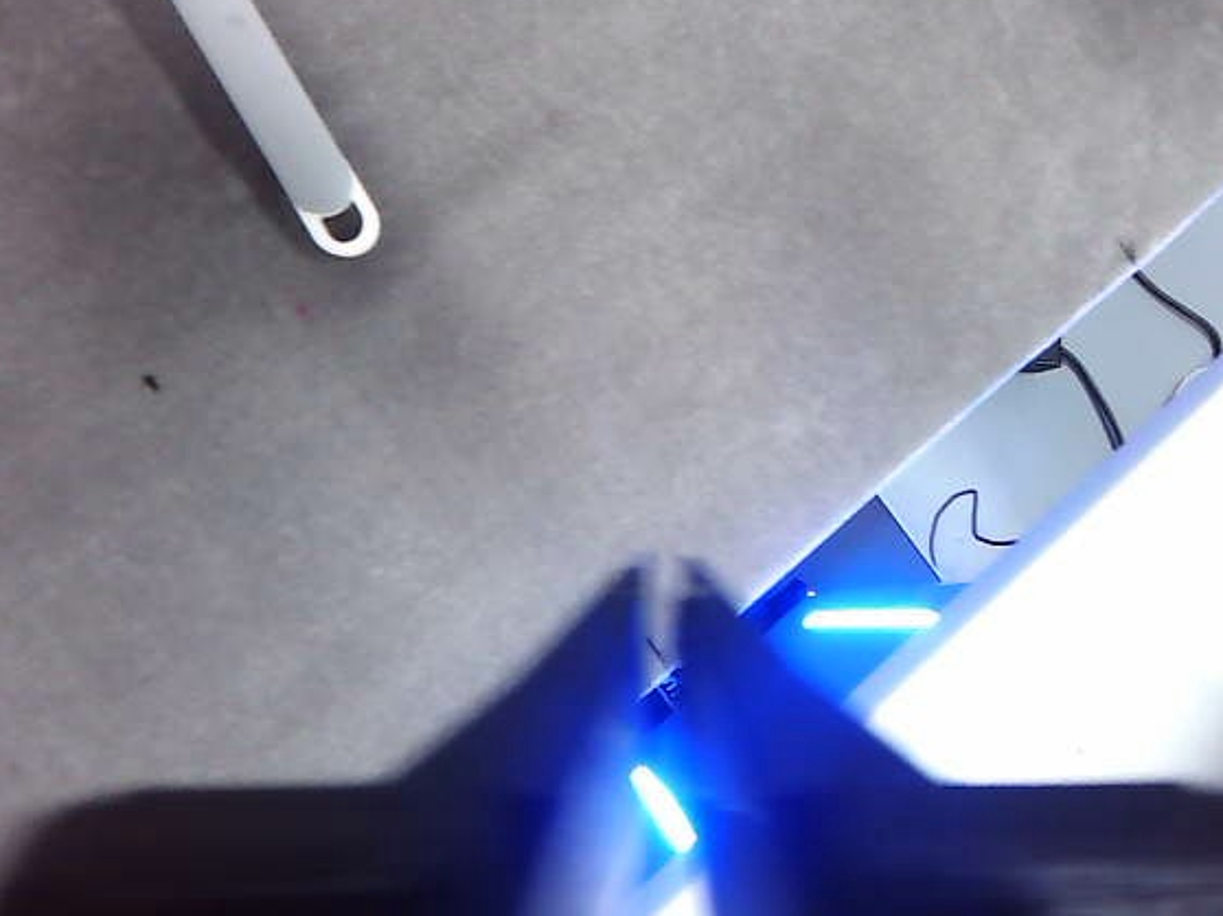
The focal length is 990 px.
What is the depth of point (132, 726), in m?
0.259
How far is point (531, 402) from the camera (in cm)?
29.7
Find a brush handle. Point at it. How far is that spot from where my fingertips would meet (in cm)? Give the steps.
Where the fingertips would meet: pixel (671, 630), depth: about 12.3 cm
Brush handle: pixel (244, 75), depth: about 27.2 cm
Ahead = object depth - fingertip depth = 27.2 - 12.3 = 14.9 cm
Right of the fingertips: about -11.5 cm
Down from the fingertips: about -11.6 cm
Total distance = sqrt(ahead^2 + right^2 + down^2) = sqrt(14.9^2 + (-11.5)^2 + (-11.6)^2) = 22.1 cm
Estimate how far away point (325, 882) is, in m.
0.052
